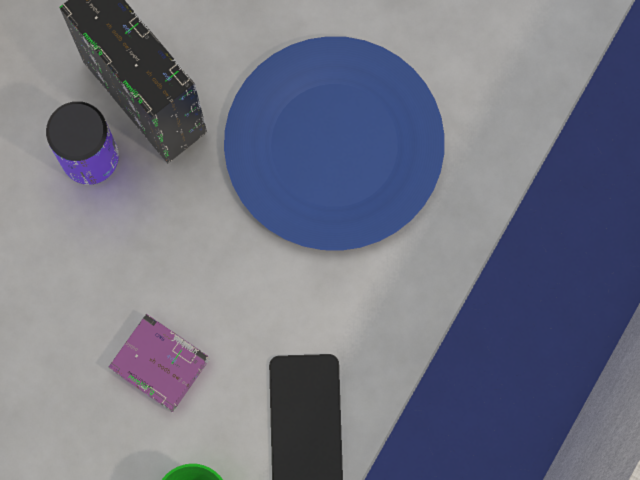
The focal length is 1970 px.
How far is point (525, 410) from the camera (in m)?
2.842
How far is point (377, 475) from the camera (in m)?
2.825
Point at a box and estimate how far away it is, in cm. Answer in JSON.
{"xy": [137, 73], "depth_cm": 203.9}
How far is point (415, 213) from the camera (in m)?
2.200
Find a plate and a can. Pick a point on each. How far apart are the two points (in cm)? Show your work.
Plate: at (334, 143), depth ≈ 223.0 cm
Can: at (82, 142), depth ≈ 211.0 cm
Gap across the image ≈ 27.0 cm
Depth gap = 223.0 - 211.0 = 12.0 cm
Total distance = √(gap across the image² + depth gap²) = √(27.0² + 12.0²) = 29.5 cm
